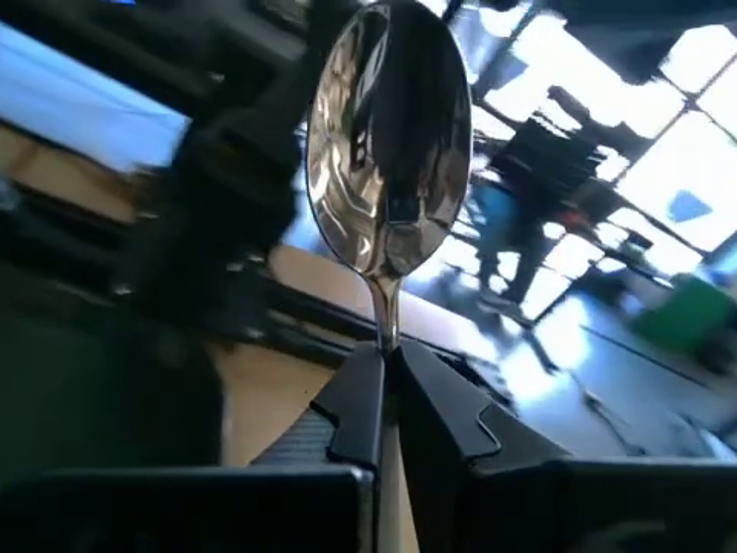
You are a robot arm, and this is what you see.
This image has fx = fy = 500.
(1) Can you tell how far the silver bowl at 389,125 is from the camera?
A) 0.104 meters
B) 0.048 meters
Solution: A)
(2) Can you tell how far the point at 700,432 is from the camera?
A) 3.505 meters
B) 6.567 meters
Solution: A)
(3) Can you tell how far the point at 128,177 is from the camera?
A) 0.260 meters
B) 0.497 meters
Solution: B)
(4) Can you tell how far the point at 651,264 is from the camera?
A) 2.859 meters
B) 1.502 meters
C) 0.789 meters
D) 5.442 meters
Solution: A)
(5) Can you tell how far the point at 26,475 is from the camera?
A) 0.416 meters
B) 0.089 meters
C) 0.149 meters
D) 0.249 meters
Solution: D)
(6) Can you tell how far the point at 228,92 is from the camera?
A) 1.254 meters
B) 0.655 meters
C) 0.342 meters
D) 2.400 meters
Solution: B)
